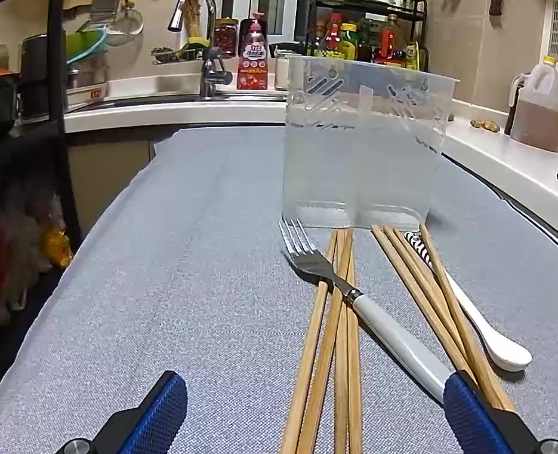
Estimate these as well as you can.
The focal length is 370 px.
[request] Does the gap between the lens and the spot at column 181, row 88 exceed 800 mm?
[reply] Yes
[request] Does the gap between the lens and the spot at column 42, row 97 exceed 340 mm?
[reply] Yes
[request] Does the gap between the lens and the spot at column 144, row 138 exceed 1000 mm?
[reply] No
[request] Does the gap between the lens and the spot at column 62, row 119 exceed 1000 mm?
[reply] No
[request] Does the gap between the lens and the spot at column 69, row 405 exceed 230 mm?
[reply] No
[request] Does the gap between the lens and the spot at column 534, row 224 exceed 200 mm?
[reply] Yes
